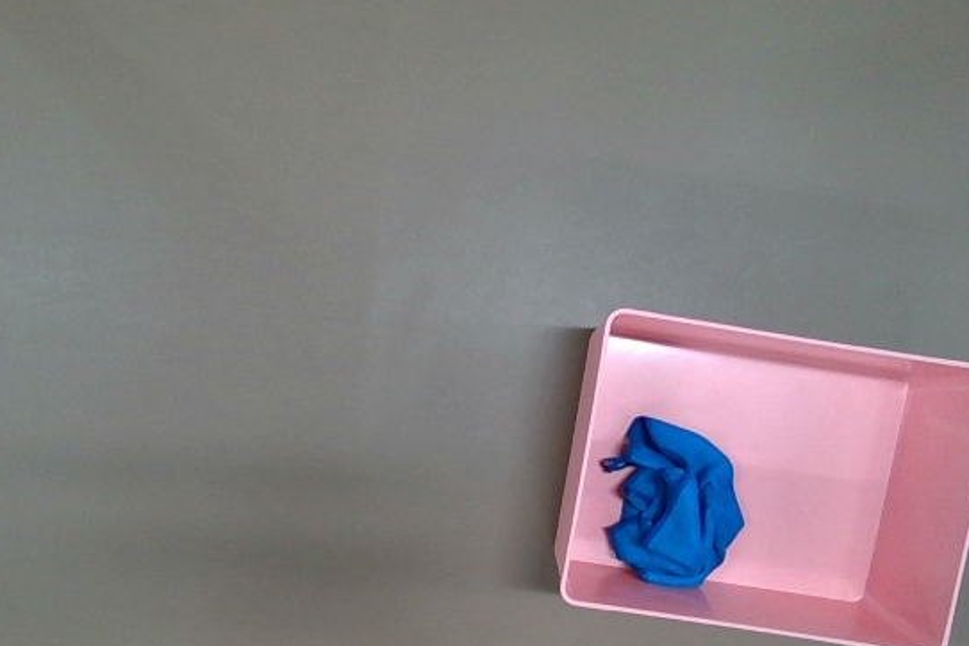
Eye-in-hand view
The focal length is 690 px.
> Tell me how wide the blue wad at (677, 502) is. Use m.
0.134 m
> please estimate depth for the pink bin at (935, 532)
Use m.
0.584 m
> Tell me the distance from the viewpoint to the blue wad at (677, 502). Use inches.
24.1 in
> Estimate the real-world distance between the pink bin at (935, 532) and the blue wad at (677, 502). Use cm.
21.6 cm
